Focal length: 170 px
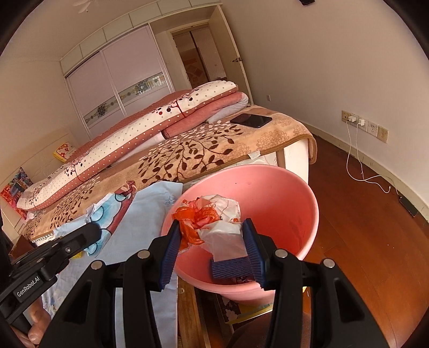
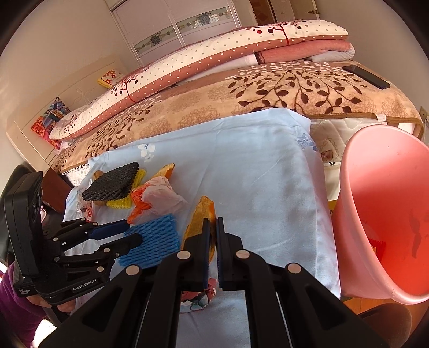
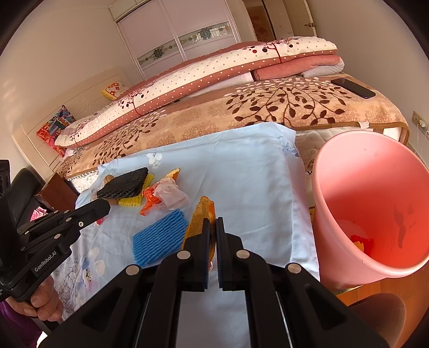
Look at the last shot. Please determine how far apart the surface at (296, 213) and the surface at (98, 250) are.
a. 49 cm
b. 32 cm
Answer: b
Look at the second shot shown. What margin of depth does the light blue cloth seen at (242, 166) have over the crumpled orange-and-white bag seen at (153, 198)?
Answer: 4 cm
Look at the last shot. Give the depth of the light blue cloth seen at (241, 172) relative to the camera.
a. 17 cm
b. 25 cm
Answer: b
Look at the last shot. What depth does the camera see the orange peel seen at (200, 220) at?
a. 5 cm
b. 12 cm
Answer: b
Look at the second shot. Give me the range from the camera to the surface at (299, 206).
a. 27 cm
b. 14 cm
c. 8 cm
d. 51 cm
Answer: b
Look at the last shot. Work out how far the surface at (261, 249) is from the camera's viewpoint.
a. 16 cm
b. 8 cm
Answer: a
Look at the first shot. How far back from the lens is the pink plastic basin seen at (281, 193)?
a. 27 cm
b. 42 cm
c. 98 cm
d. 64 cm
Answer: a
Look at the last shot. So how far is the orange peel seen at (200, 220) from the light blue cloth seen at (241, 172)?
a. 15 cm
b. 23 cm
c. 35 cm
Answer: a
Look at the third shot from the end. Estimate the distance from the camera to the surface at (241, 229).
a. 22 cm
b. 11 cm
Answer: b
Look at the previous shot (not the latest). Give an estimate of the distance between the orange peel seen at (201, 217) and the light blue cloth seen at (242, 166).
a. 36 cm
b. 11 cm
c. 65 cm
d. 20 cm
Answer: b
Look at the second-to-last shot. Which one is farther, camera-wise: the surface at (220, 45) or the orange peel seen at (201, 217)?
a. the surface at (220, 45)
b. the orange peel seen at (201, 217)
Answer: a
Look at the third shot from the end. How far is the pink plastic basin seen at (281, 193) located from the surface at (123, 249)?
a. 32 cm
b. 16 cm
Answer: a
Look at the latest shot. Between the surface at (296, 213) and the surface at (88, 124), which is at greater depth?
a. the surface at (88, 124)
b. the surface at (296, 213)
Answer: a
